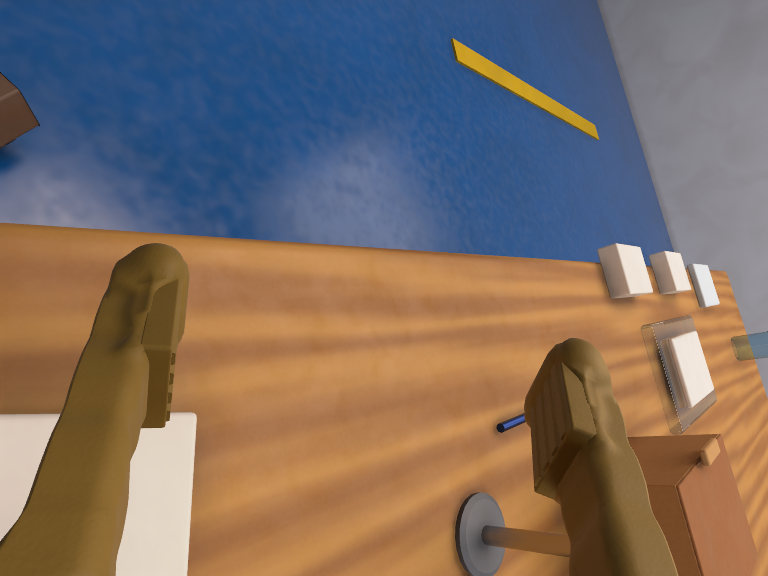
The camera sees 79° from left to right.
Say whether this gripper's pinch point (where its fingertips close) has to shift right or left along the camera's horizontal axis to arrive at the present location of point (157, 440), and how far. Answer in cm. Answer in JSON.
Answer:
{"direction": "left", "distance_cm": 10.8}

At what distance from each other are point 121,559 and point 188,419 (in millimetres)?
65

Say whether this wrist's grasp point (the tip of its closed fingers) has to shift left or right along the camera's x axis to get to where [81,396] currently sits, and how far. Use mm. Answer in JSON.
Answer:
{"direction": "left", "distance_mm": 46}

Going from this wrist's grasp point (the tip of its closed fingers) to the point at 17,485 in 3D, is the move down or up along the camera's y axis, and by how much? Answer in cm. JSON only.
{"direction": "down", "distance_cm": 6.7}

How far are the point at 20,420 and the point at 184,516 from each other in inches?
3.37

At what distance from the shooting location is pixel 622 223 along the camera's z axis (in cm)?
344.0

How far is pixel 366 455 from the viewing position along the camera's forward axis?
1.184ft

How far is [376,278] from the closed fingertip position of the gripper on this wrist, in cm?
28.4

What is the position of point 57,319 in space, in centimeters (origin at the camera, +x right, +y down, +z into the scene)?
(-17.1, 1.6, 24.5)

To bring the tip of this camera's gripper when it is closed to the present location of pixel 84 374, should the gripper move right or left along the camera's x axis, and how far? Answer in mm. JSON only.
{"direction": "left", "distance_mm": 48}

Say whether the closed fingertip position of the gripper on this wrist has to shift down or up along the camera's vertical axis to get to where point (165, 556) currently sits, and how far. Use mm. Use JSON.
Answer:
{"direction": "down", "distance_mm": 113}

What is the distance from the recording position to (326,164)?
1.47 m

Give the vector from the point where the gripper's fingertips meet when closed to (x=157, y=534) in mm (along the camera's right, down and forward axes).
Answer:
(-103, 103, 86)

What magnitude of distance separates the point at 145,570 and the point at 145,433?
0.06 metres

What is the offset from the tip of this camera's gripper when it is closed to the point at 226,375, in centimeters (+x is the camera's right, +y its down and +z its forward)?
(-9.7, 4.3, 16.5)

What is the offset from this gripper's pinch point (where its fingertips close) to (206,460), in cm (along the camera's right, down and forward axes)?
(-10.2, 8.9, 14.3)

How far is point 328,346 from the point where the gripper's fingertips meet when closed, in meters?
0.23

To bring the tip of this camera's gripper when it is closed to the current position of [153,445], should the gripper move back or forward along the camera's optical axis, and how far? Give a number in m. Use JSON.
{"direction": "forward", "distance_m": 0.094}

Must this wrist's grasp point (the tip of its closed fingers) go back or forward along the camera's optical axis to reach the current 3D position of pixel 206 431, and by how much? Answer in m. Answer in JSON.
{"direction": "forward", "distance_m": 0.148}

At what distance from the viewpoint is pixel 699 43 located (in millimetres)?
4145
